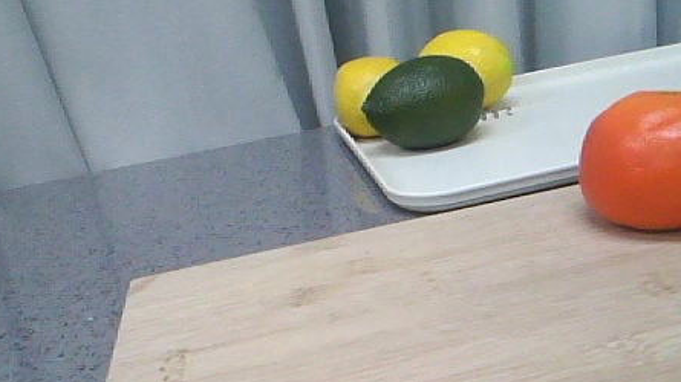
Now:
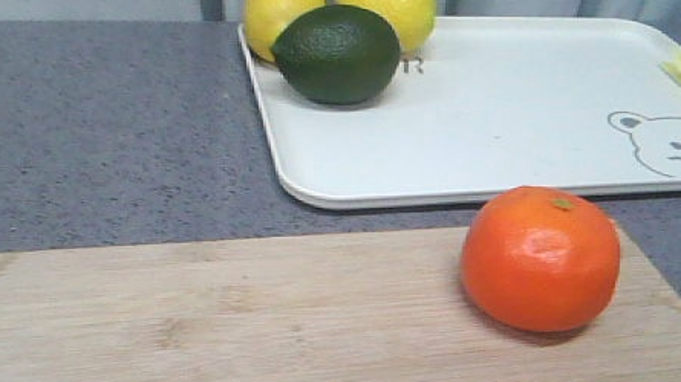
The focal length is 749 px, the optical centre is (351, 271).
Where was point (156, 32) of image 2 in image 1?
[264, 146]
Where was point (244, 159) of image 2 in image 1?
[354, 197]
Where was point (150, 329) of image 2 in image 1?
[284, 296]
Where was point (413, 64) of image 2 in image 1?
[502, 112]
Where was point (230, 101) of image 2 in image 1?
[335, 168]
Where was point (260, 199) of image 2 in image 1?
[374, 219]
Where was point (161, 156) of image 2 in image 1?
[279, 210]
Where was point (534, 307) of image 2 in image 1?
[671, 188]
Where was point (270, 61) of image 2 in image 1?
[368, 135]
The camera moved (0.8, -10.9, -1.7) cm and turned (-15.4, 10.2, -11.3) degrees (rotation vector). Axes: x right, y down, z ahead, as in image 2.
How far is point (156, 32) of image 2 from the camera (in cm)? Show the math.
Same point in image 1: (264, 146)
Lens distortion: small
With the camera's turn undone = (264, 146) rotated by (15.4, -10.2, 11.3) degrees = (162, -116)
Shift in y = -116 − 32 = -148 px
Pixels from centre = -116 − 271 = -387 px
Depth = (focal length × move down − pixels from centre × move ahead) ÷ shift = (749 × (-10.9) − (-387) × (-1.7)) ÷ (-148) = (-8164.1 − 657.9) ÷ (-148) = -8822 ÷ (-148) = 59.6 cm
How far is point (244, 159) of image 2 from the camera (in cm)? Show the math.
Same point in image 1: (354, 197)
Lens distortion: small
With the camera's turn undone = (354, 197) rotated by (15.4, -10.2, 11.3) degrees = (252, -31)
Shift in y = -31 − 159 = -190 px
Pixels from centre = -31 − 271 = -302 px
Depth = (focal length × move down − pixels from centre × move ahead) ÷ shift = (749 × (-10.9) − (-302) × (-1.7)) ÷ (-190) = (-8164.1 − 513.4) ÷ (-190) = -8677.5 ÷ (-190) = 45.7 cm
